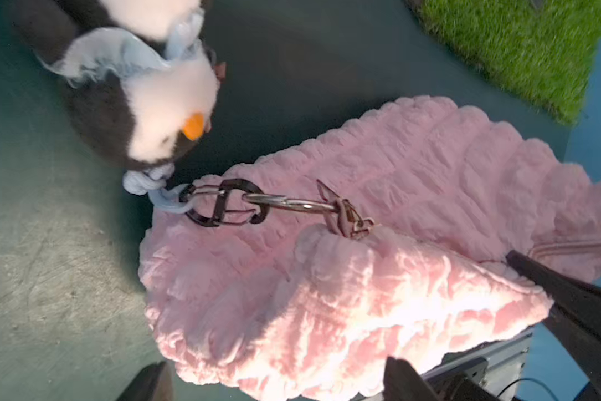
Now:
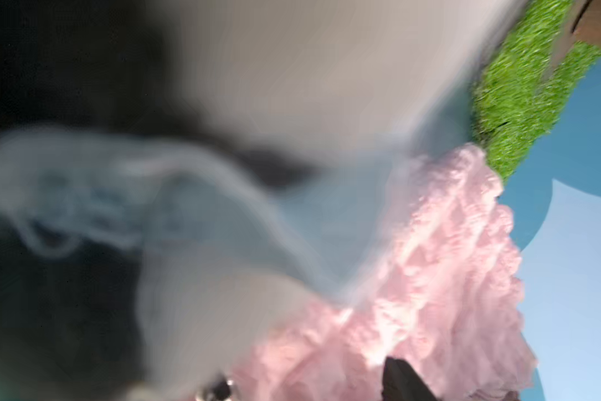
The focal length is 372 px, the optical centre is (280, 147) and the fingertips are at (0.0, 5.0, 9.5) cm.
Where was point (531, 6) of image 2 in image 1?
out of view
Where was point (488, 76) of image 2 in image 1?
[430, 12]
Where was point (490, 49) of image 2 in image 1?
out of view
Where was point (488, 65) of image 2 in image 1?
[422, 4]
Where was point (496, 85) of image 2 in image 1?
[445, 15]
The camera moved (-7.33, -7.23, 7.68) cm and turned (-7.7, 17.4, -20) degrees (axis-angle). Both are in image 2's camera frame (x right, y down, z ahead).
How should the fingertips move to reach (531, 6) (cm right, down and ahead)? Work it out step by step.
Match in image 1: out of view, so can't triangulate
Depth ≈ 23.6 cm
Right of the camera ≈ 16.0 cm
Down from the camera ≈ -8.4 cm
Offset = (right, down, depth) - fingertips = (16.0, -8.4, 23.6) - (0.0, 5.0, 9.5) = (16.0, -13.4, 14.1) cm
Would closing now pinch that exact spot? no
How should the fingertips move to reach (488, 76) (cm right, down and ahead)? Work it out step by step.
Match in image 1: (430, 12)
Lens distortion: small
Without the rotation = (430, 12) rotated by (7.7, -17.4, 20) degrees = (359, 7)
Disparity in x = 359 - 488 = -129 px
Pixels from centre = 359 - 280 = 79 px
Depth = (focal length × move right - pixels from centre × move ahead) / disparity = (372 × (-7.33) - 79 × 7.68) / (-129) = (-2726.76 - 606.72) / (-129) = -3333.48 / (-129) = 25.8 cm
Right of the camera ≈ 14.5 cm
Down from the camera ≈ -4.6 cm
Offset = (right, down, depth) - fingertips = (14.5, -4.6, 25.8) - (0.0, 5.0, 9.5) = (14.5, -9.6, 16.3) cm
Would closing now pinch that exact spot? no
